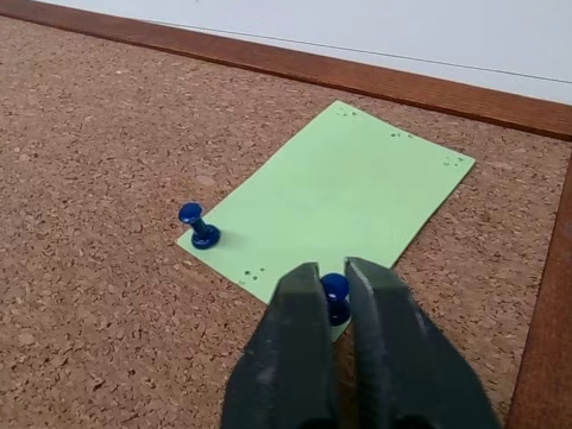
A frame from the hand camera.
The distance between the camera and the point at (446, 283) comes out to 0.11 m.
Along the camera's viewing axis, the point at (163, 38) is 0.22 m out.
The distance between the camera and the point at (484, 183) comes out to 0.14 m.
